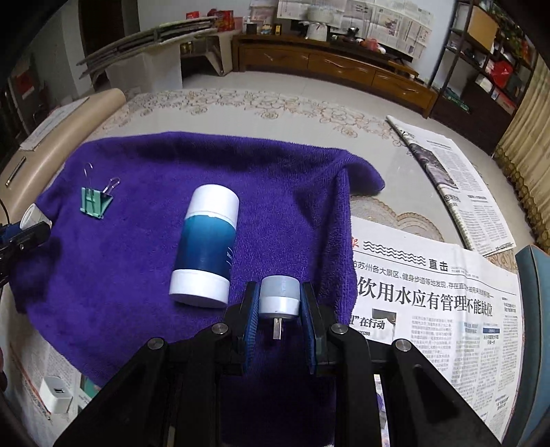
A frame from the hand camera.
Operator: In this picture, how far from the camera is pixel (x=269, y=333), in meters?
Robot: approximately 0.122 meters
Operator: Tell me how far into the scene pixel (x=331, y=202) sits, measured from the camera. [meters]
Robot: approximately 0.150 meters
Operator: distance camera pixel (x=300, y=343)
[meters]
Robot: approximately 0.120 meters
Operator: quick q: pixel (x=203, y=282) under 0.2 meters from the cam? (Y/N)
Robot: Y
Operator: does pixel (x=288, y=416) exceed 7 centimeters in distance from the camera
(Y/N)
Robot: Y
